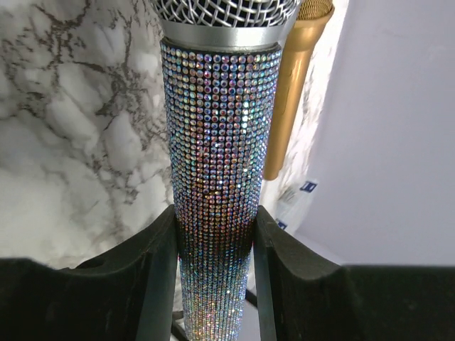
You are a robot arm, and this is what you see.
What horizontal direction in the frame should the mic at pixel (315, 12) be shifted so that it lines up with the gripper? Answer: left
With the sequinned cylindrical microphone at pixel (222, 50) as the destination, does the mic at pixel (315, 12) travel closer to the camera or farther from the camera? Answer: closer
To bring the sequinned cylindrical microphone at pixel (222, 50) to the mic at pixel (315, 12), should the robot move it toward the left or the right side of the image? Answer: right
